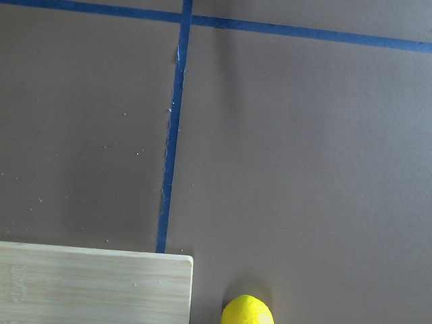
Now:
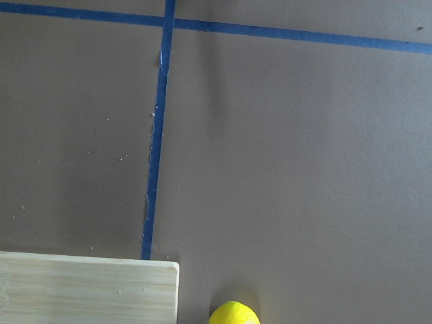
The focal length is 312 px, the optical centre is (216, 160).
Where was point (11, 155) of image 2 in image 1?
[29, 148]
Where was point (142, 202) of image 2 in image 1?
[157, 196]
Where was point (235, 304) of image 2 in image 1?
[249, 297]
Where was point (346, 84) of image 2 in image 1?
[361, 83]
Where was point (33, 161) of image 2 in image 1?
[50, 154]
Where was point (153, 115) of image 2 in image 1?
[170, 110]
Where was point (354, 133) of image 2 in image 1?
[367, 132]
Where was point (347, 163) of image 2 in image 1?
[360, 161]
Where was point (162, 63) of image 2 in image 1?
[179, 59]
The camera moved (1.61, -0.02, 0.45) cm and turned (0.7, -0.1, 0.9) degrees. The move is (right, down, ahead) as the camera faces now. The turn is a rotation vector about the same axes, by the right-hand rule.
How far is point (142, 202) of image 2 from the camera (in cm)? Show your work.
Same point in image 1: (157, 196)
Lens distortion: small
Corrected for the turn = (157, 196) rotated by (-0.7, 0.1, -0.9) degrees = (158, 201)
Disparity in x = 158 − 142 = 16 px
Pixels from centre = 158 − 216 = -58 px
Depth = (focal length × move right − pixels from centre × move ahead) ÷ disparity = (312 × 1.61 − (-58) × 0.45) ÷ 16 = (502.32 − (-26.1)) ÷ 16 = 528.42 ÷ 16 = 33.0 cm
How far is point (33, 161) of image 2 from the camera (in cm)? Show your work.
Same point in image 1: (50, 154)
Lens distortion: small
Corrected for the turn = (50, 154) rotated by (-0.7, 0.1, -0.9) degrees = (51, 160)
Disparity in x = 51 − 33 = 18 px
Pixels from centre = 51 − 216 = -165 px
Depth = (focal length × move right − pixels from centre × move ahead) ÷ disparity = (312 × 1.61 − (-165) × 0.45) ÷ 18 = (502.32 − (-74.25)) ÷ 18 = 576.57 ÷ 18 = 32.0 cm
